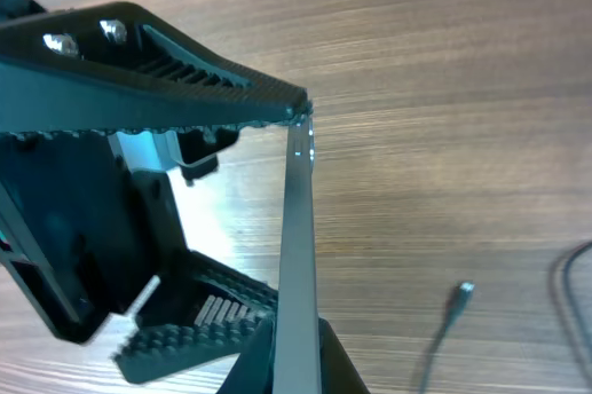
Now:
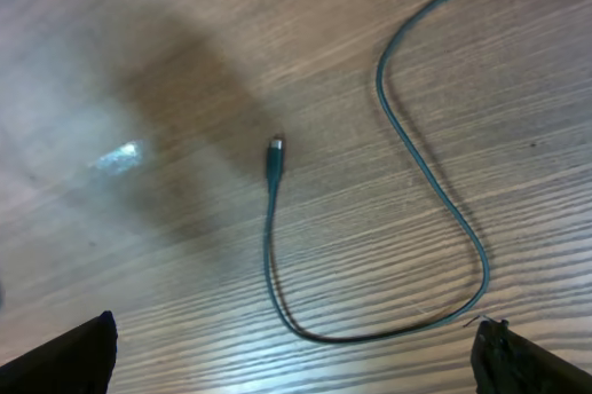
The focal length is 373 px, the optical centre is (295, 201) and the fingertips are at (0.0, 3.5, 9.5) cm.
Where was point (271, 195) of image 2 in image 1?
[445, 324]
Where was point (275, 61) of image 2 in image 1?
[483, 230]
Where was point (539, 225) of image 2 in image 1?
out of view
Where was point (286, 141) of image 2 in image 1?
[474, 288]
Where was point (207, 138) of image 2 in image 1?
[409, 260]
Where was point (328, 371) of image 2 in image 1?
out of view
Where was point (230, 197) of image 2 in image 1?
[408, 312]
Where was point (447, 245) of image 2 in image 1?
out of view
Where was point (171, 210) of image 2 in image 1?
[350, 303]
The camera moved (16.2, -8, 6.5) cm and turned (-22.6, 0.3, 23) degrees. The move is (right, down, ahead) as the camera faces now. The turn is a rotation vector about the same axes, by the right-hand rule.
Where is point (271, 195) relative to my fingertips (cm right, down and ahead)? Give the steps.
Same point in image 1: (445, 324)
Lens distortion: small
With the camera's turn undone = (445, 324) rotated by (22.6, -0.3, -23) degrees = (446, 110)
Disparity in x = 446 - 271 = 175 px
Pixels from centre = 446 - 295 = 151 px
Depth = (focal length × move right - pixels from centre × move ahead) / disparity = (373 × 16.2 - 151 × 6.5) / 175 = (6042.6 - 981.5) / 175 = 5061.1 / 175 = 28.9 cm
Right of the camera = (x - centre x) × depth / focal length = (271 - 295) × 28.9 / 373 = -1.9 cm
Down from the camera = (y - centre y) × depth / focal length = (195 - 201) × 28.9 / 373 = -0.5 cm
Offset = (right, down, depth) - fingertips = (-1.9, -0.5, 28.9) - (0.0, 3.5, 9.5) = (-1.9, -4.0, 19.4) cm
Between the fingers? no
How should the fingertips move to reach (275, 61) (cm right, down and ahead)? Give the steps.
Same point in image 1: (483, 230)
Lens distortion: small
With the camera's turn undone = (483, 230) rotated by (22.6, -0.3, -23) degrees = (463, -2)
Disparity in x = 463 - 275 = 188 px
Pixels from centre = 463 - 295 = 168 px
Depth = (focal length × move right - pixels from centre × move ahead) / disparity = (373 × 16.2 - 168 × 6.5) / 188 = (6042.6 - 1092) / 188 = 4950.6 / 188 = 26.3 cm
Right of the camera = (x - centre x) × depth / focal length = (275 - 295) × 26.3 / 373 = -1.4 cm
Down from the camera = (y - centre y) × depth / focal length = (61 - 201) × 26.3 / 373 = -9.9 cm
Offset = (right, down, depth) - fingertips = (-1.4, -9.9, 26.3) - (0.0, 3.5, 9.5) = (-1.4, -13.4, 16.8) cm
Between the fingers? no
